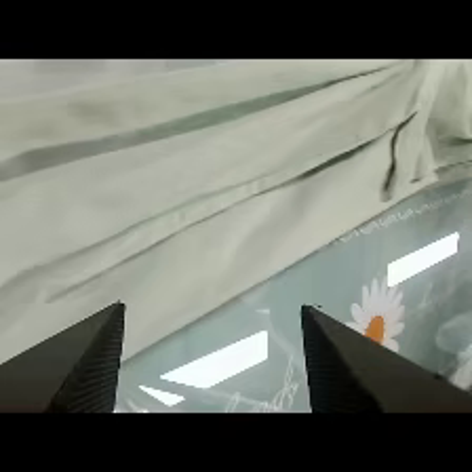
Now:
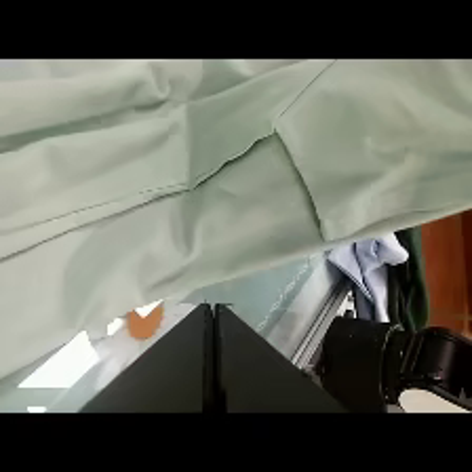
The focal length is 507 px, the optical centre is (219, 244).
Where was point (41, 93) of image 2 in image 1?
[371, 166]
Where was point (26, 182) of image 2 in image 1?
[350, 217]
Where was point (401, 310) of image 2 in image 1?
out of view
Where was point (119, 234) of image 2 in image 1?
[378, 271]
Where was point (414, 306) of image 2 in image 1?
out of view
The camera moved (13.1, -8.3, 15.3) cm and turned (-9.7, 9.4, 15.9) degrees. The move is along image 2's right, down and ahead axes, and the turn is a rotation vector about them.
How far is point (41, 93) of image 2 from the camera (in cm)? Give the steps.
Same point in image 1: (371, 166)
Lens distortion: small
Without the rotation = (371, 166) rotated by (9.7, -9.4, -15.9) degrees = (250, 51)
Disparity in x = 250 − 41 = 209 px
Pixels from centre = 250 − 219 = 31 px
Depth = (focal length × move right − pixels from centre × move ahead) / disparity = (507 × 13.1 − 31 × 15.3) / 209 = (6641.7 − 474.3) / 209 = 6167.4 / 209 = 29.5 cm
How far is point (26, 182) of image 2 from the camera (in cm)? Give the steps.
Same point in image 1: (350, 217)
Lens distortion: small
Without the rotation = (350, 217) rotated by (9.7, -9.4, -15.9) degrees = (243, 108)
Disparity in x = 243 − 26 = 217 px
Pixels from centre = 243 − 219 = 24 px
Depth = (focal length × move right − pixels from centre × move ahead) / disparity = (507 × 13.1 − 24 × 15.3) / 217 = (6641.7 − 367.2) / 217 = 6274.5 / 217 = 28.9 cm
